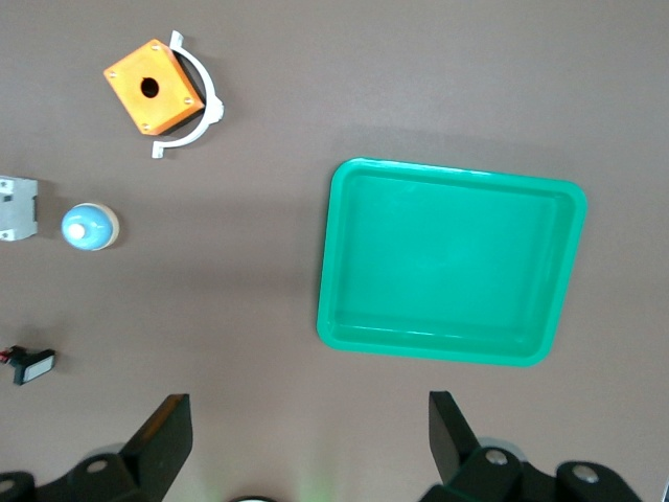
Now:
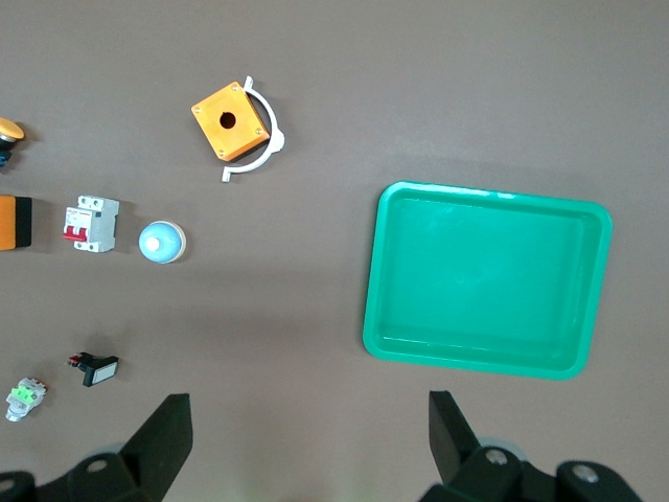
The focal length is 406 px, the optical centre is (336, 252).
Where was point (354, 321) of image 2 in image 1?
[309, 309]
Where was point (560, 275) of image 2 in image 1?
[529, 258]
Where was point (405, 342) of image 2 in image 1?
[363, 330]
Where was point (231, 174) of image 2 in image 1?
[164, 149]
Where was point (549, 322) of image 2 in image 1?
[515, 307]
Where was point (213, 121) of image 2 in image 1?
[133, 89]
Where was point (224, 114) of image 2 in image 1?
[144, 80]
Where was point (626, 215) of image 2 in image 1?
[603, 194]
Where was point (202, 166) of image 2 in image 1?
[129, 140]
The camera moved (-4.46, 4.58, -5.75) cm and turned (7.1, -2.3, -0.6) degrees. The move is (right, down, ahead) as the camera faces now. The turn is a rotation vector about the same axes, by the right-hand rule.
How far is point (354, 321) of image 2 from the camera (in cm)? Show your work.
Same point in image 1: (309, 309)
Lens distortion: small
Corrected for the turn = (309, 309) rotated by (-7.1, 2.3, 0.6) degrees = (324, 361)
Disparity in y = 361 − 321 = 40 px
Pixels from centre = 361 − 252 = 109 px
Depth = (focal length × move down − pixels from centre × move ahead) ÷ disparity = (406 × 4.58 − 109 × (-5.75)) ÷ 40 = (1859.48 − (-626.75)) ÷ 40 = 2486.23 ÷ 40 = 62.2 cm
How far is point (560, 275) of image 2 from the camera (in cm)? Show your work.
Same point in image 1: (529, 258)
Lens distortion: small
Corrected for the turn = (529, 258) rotated by (-7.1, 2.3, 0.6) degrees = (551, 312)
Disparity in y = 312 − 275 = 37 px
Pixels from centre = 312 − 252 = 60 px
Depth = (focal length × move down − pixels from centre × move ahead) ÷ disparity = (406 × 4.58 − 60 × (-5.75)) ÷ 37 = (1859.48 − (-345)) ÷ 37 = 2204.48 ÷ 37 = 59.6 cm
